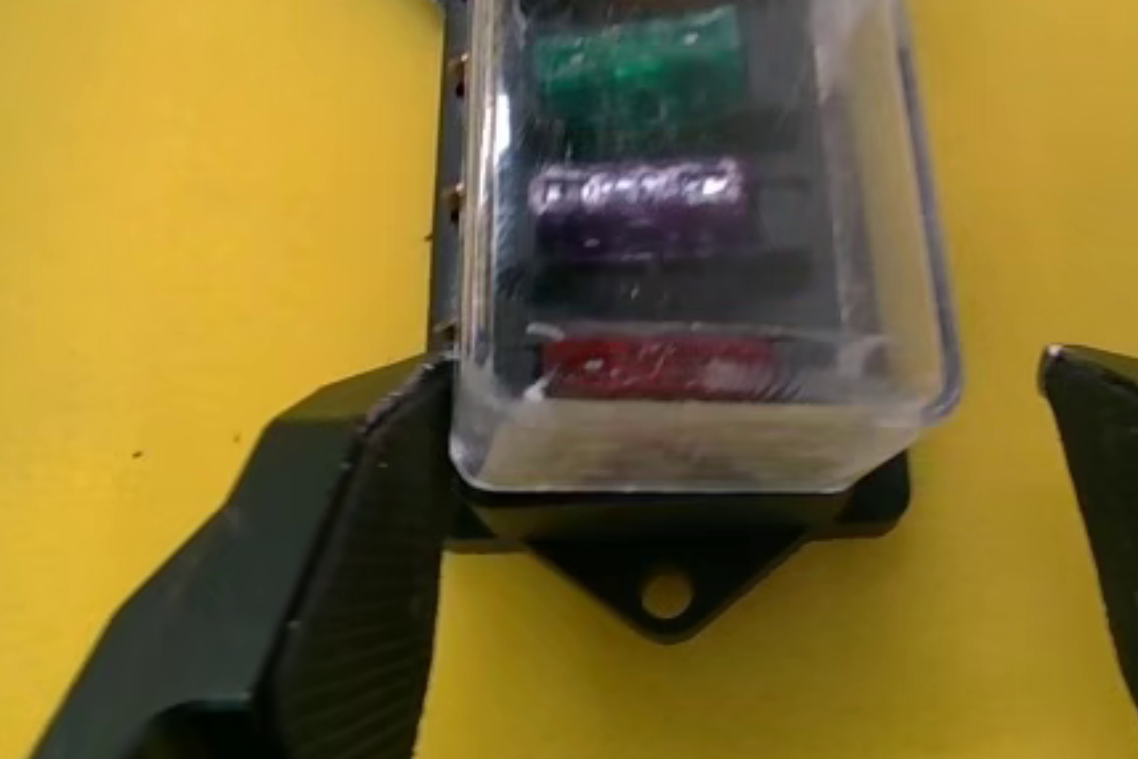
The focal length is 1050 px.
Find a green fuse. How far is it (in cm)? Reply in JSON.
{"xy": [667, 72], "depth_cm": 10.0}
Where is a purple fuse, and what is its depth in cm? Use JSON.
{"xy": [691, 208], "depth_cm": 9.2}
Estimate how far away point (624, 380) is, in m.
0.083
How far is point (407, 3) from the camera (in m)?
0.139
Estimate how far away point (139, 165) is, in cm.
13.2
